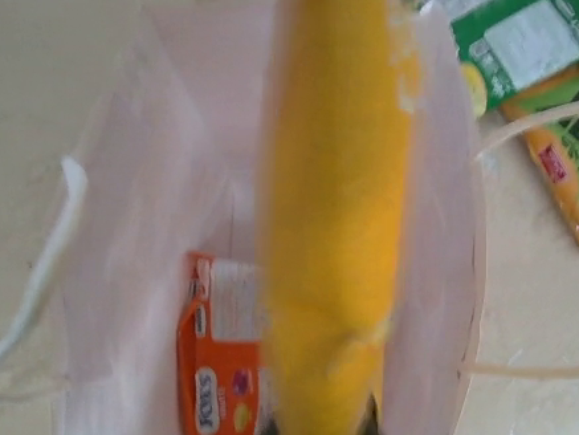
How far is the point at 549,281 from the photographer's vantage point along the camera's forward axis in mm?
422

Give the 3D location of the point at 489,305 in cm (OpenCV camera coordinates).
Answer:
(16.8, 7.4, 42.1)

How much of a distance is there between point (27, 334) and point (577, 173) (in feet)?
1.581

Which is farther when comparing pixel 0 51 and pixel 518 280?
pixel 0 51

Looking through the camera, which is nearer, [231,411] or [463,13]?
[231,411]

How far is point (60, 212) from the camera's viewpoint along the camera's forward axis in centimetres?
46.3

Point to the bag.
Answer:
(121,218)

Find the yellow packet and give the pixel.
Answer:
(331,204)

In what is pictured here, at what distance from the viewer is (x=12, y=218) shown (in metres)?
0.468

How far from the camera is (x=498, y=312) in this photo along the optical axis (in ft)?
1.377

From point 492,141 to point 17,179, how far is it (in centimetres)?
42.3

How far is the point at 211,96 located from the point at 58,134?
0.211 m

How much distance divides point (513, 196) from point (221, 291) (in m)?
0.262

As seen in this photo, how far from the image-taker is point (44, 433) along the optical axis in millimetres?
424

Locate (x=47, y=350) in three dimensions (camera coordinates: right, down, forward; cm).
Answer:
(-20.6, 11.3, 43.9)

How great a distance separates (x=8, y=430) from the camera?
0.426 meters

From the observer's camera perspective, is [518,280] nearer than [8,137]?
Yes

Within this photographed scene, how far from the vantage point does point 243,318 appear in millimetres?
370

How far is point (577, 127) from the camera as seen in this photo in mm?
417
